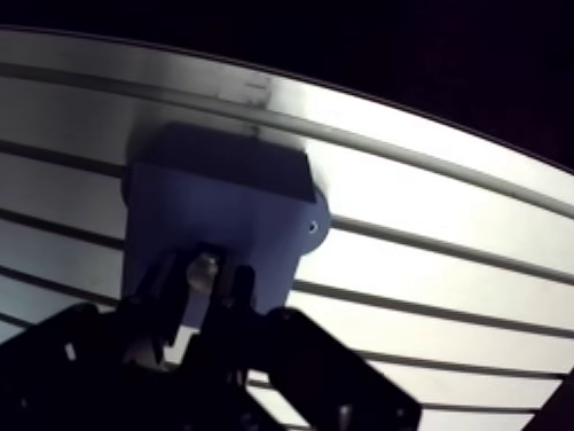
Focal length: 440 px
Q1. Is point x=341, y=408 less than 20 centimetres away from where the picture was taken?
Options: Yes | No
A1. Yes

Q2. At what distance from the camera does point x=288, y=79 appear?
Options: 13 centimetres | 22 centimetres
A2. 22 centimetres

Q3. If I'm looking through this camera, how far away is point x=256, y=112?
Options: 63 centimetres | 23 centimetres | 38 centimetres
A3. 23 centimetres

